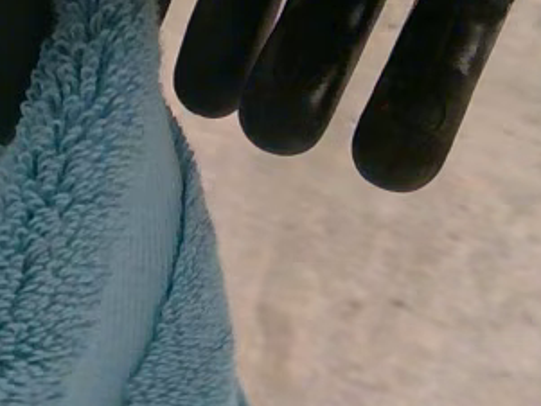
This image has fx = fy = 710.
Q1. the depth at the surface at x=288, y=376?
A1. 70.9 centimeters

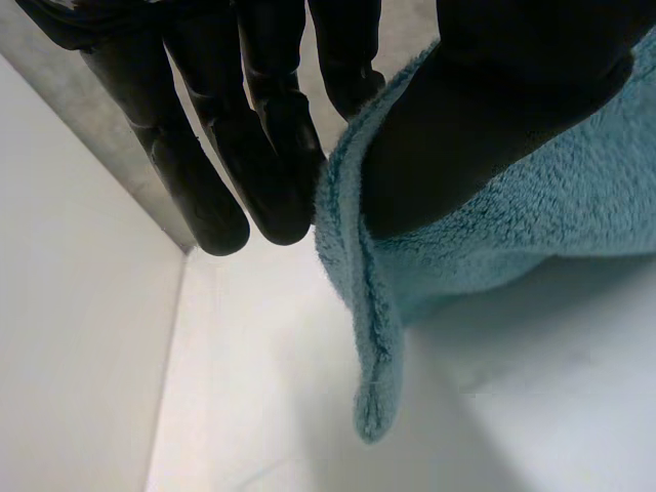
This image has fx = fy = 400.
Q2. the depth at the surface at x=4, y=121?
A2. 47.8 centimeters

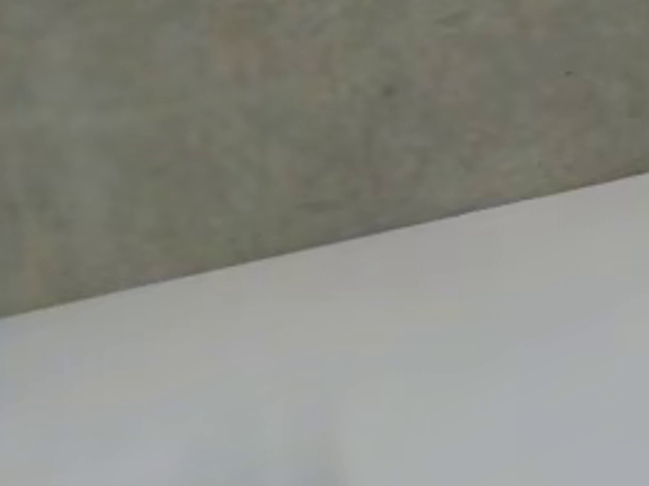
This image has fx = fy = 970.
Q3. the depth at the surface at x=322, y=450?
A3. 46.5 centimeters

